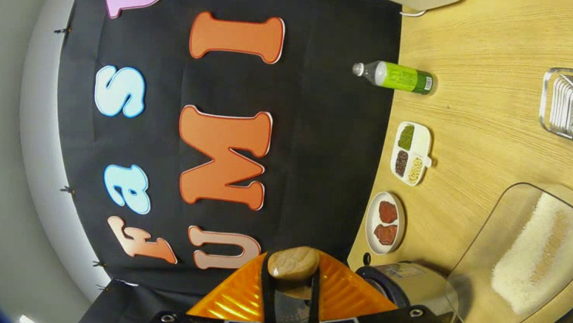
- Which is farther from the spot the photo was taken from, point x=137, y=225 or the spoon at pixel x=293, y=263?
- point x=137, y=225
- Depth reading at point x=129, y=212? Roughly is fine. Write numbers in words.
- eighty-eight centimetres
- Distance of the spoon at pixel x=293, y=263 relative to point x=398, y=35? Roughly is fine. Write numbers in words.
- eighty-one centimetres
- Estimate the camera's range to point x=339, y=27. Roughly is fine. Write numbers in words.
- sixty-three centimetres
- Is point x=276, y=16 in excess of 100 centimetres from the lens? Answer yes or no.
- no
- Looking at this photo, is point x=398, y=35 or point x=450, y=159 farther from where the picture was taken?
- point x=398, y=35
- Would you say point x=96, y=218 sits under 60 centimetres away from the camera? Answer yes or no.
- no
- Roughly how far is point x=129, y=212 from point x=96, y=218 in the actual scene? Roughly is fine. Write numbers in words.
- twenty-five centimetres
